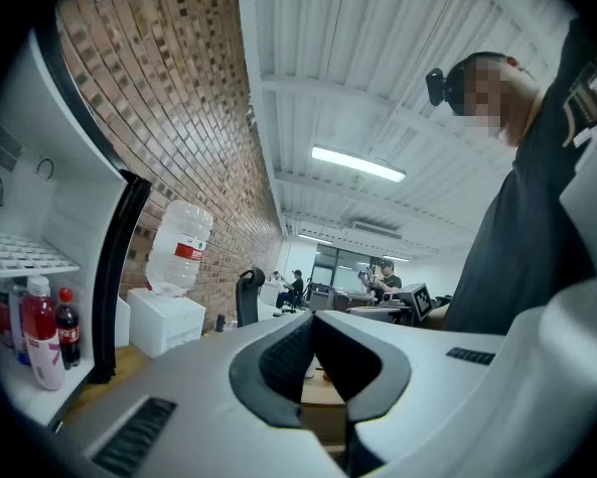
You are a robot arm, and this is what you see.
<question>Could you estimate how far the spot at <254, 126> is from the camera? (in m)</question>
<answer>Relative to the camera, the spot at <254, 126> sits at a depth of 1.35 meters.</answer>
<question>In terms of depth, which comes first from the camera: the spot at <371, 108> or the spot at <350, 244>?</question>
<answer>Weighing the spot at <371, 108> against the spot at <350, 244> for camera distance, the nearer is the spot at <371, 108>.</answer>
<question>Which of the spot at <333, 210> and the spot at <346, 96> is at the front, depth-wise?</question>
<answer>Weighing the spot at <333, 210> against the spot at <346, 96> for camera distance, the nearer is the spot at <346, 96>.</answer>
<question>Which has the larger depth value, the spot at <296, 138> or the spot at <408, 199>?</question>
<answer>Depth comparison of the spot at <296, 138> and the spot at <408, 199>: the farther is the spot at <408, 199>.</answer>
